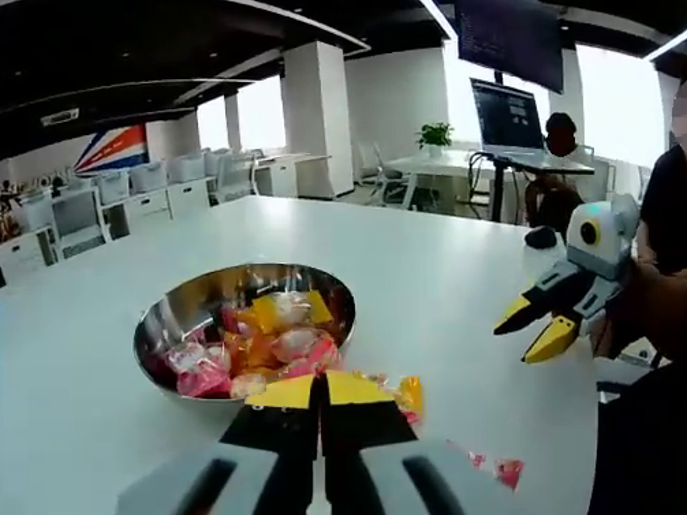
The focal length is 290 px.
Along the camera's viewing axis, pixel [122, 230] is 182.2 centimeters out.
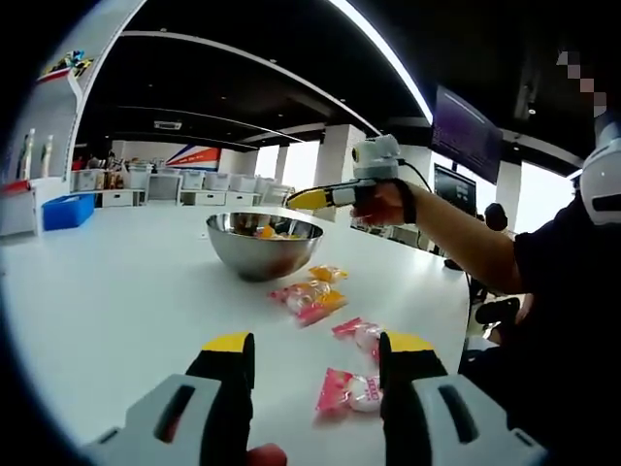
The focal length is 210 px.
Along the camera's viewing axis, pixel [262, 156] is 592.5 centimeters out.
